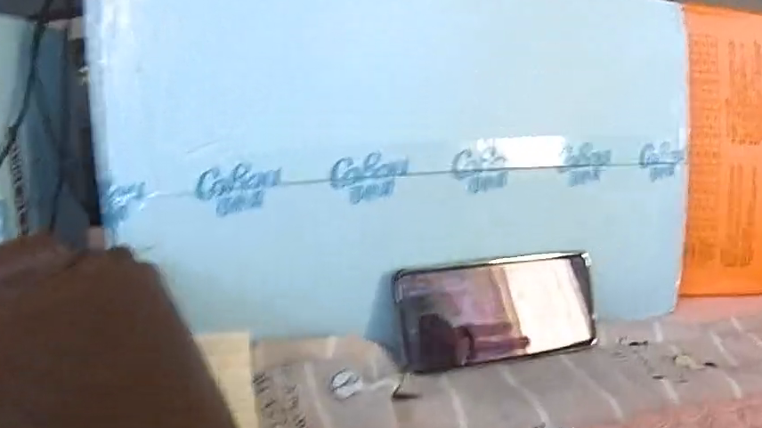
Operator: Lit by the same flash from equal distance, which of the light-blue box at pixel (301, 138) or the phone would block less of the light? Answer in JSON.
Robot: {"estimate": "the phone"}
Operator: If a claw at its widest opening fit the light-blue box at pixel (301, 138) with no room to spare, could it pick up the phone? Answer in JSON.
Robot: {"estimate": "yes"}
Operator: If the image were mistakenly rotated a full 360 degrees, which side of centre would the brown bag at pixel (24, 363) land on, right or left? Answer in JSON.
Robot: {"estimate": "left"}
